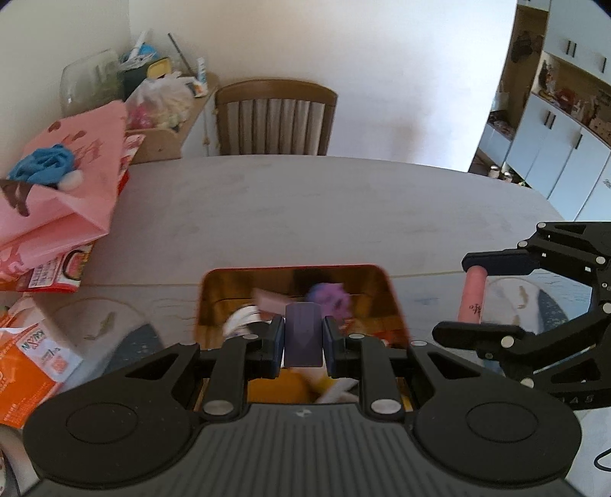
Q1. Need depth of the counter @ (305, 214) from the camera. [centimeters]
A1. around 42.9 cm

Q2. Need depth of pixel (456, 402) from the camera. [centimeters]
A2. around 5.4 cm

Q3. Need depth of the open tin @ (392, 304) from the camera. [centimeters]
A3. around 26.5 cm

